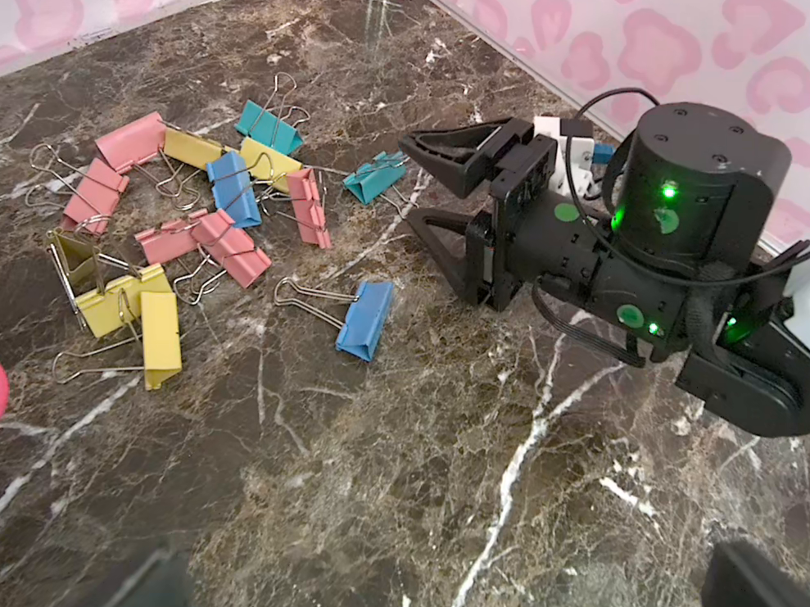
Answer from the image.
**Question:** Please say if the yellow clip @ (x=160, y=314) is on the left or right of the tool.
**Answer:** Left

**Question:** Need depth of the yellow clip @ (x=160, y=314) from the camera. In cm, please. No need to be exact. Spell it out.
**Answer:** Thirty-four centimetres

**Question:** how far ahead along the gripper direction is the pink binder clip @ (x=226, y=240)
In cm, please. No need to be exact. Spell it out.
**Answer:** Twenty-seven centimetres

